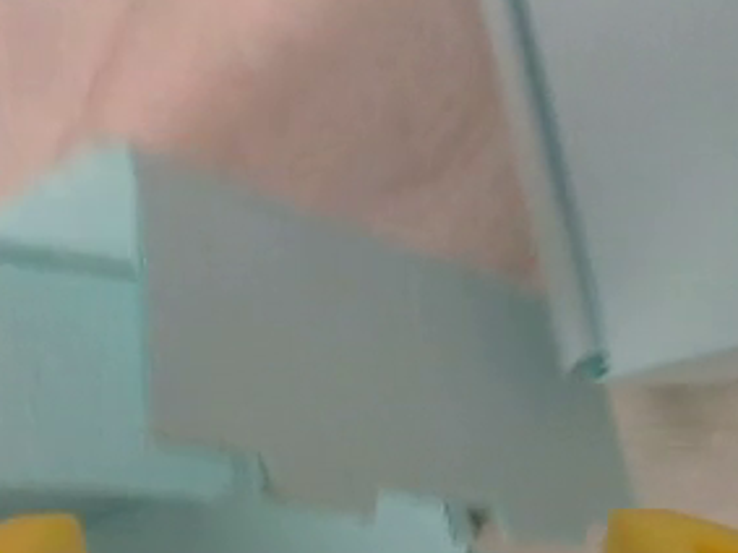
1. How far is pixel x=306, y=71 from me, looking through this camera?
Maybe 257 millimetres.
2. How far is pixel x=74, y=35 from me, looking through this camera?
Maybe 345 millimetres.
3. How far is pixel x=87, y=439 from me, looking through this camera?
Maybe 150 millimetres.
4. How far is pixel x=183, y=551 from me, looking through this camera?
Maybe 272 millimetres.
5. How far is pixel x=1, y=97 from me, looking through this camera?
Maybe 383 millimetres.
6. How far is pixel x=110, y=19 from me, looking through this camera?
Maybe 328 millimetres.
